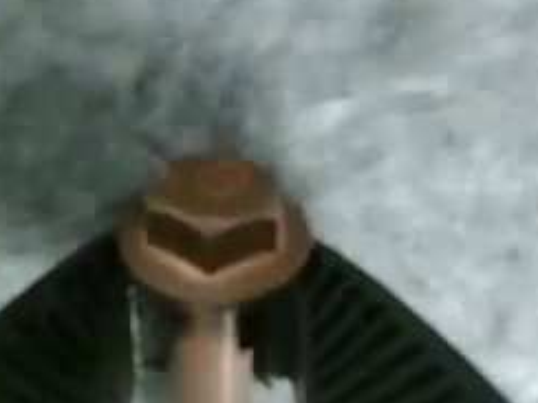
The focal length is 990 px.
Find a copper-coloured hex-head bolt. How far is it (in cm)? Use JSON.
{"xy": [217, 241], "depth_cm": 10.1}
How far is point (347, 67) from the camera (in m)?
0.103
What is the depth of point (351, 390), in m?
0.097
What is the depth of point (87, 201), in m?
0.109
